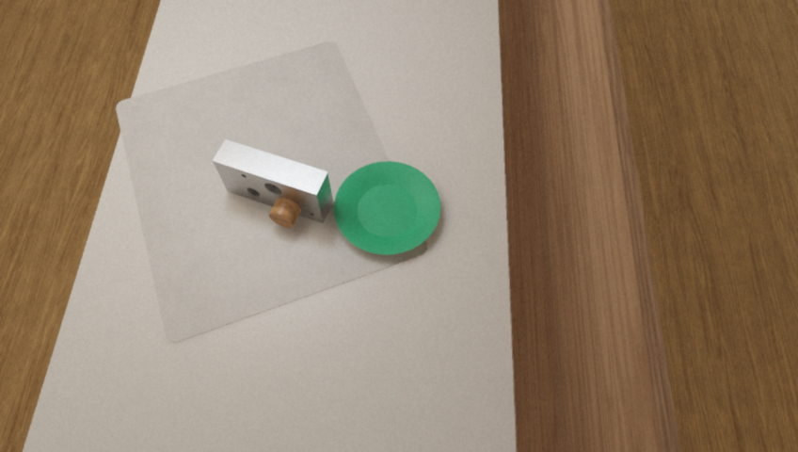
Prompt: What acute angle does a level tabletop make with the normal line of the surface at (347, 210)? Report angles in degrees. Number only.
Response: 69

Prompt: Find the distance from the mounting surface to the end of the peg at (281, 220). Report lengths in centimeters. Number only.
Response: 3.2

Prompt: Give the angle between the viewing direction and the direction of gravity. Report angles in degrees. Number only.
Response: 27

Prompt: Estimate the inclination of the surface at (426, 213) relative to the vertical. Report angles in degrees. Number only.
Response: 69

